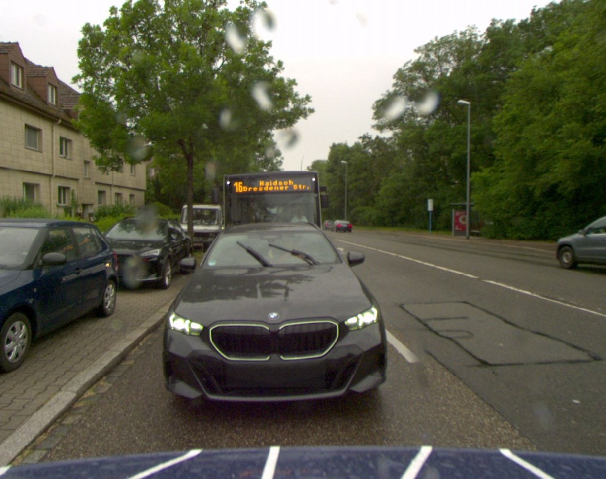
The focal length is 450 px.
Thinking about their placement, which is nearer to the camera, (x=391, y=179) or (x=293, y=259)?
(x=293, y=259)

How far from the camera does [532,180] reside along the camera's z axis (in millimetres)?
28156

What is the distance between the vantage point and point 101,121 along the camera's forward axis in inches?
510

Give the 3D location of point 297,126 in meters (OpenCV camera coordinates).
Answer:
(-0.27, -4.15, 16.29)

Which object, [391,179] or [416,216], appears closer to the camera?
[416,216]

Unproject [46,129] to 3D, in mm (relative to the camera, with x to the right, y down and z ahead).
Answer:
(-12617, -5397, 21021)

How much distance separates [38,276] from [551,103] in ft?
93.2

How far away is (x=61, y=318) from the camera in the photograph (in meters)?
5.07

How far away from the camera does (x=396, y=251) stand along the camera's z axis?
2073 cm

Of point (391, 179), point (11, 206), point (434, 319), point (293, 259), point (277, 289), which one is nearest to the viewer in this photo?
point (277, 289)

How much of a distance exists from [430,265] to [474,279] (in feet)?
10.8

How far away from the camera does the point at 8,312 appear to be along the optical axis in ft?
13.4

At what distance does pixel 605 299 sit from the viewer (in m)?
9.00

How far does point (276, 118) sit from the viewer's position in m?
14.8

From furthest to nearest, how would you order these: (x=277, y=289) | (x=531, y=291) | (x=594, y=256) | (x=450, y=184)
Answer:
(x=450, y=184) → (x=594, y=256) → (x=531, y=291) → (x=277, y=289)

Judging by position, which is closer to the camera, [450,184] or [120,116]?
[120,116]

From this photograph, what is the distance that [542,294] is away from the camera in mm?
9430

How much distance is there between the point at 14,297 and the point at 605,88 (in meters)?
21.8

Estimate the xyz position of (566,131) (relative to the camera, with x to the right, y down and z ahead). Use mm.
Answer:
(12591, -5224, 22287)

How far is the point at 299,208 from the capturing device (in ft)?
37.2

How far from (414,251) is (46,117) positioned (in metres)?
18.6

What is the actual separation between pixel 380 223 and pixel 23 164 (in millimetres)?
48514

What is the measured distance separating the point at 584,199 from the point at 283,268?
1011 inches
